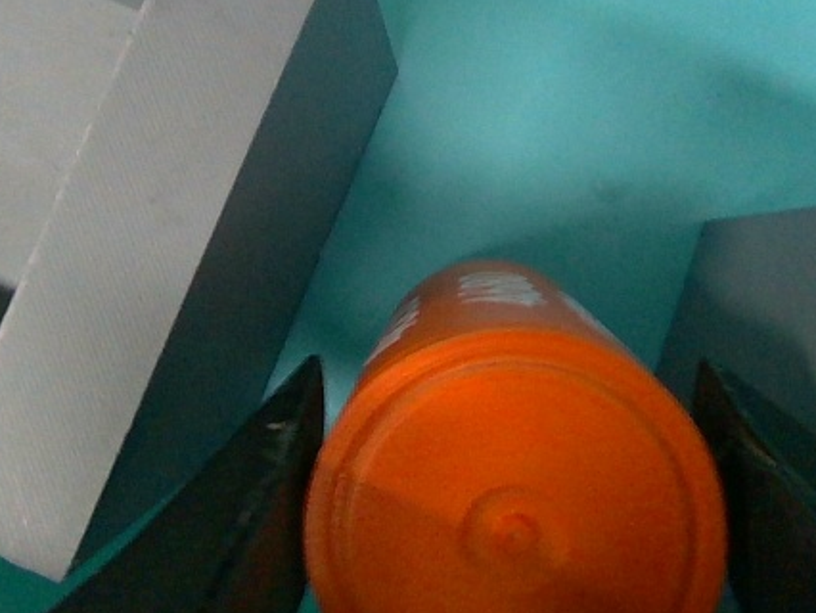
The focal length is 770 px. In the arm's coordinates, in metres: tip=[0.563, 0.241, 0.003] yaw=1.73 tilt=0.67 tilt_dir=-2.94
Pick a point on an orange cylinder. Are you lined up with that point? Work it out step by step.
Orange cylinder: at (512, 493)
Where the gripper would land if it went straight down: (492, 375)
Offset right in the image ≈ 0.001 m
Offset up in the image ≈ -0.009 m
Image right, in the arm's axes = (cos(yaw), sin(yaw)) = (cos(1.73), sin(1.73)) = (-0.159, 0.987)
Image up, in the arm's axes = (-sin(yaw), cos(yaw)) = (-0.987, -0.159)
Move = offset right × image right + offset up × image up = 0.001 × (-0.159, 0.987) + (-0.009) × (-0.987, -0.159) = (0.009, 0.002) m
Goal = tip + move = (0.563, 0.241) + (0.009, 0.002) = (0.572, 0.243) m
Length of the move = √(0.009² + 0.002²) = 0.009 m
Lined up (within 0.02 m)? 0.009 < 0.02, so yes
